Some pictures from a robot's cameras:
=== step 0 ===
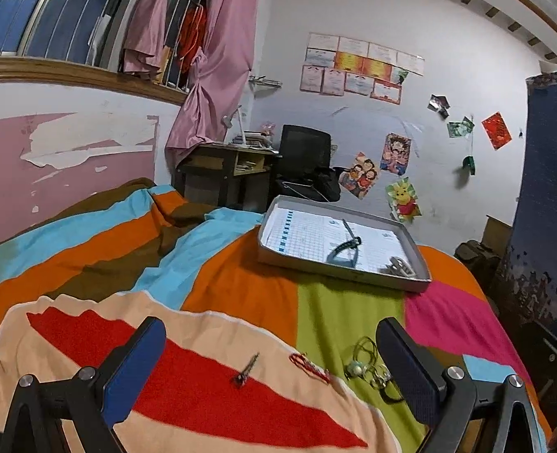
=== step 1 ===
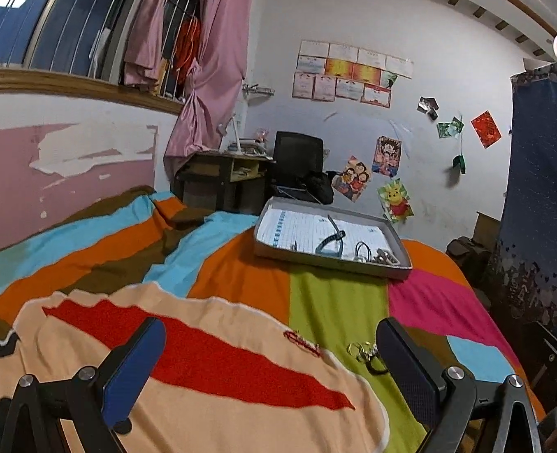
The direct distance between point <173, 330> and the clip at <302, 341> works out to 19.9 centimeters.
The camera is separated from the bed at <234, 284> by 45.9 centimeters.
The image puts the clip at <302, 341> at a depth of 36.7 centimeters.
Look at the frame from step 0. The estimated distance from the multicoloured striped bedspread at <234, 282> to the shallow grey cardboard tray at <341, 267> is 18.8 centimeters.
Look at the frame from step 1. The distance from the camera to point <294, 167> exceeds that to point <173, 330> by 178.4 centimeters.
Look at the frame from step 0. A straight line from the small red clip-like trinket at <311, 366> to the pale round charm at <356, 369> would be 6.5 centimeters long.
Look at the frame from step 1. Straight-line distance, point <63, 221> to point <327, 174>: 192.5 centimeters.
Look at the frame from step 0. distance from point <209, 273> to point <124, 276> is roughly 22.3 centimeters
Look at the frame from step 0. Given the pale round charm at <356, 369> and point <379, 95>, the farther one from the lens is point <379, 95>.
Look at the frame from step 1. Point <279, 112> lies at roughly 230.7 centimeters from the camera.
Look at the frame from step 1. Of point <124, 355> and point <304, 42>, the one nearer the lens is point <124, 355>.
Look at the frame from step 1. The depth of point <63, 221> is 66.2 centimeters.
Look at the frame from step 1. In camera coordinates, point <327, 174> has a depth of 211.9 centimeters.
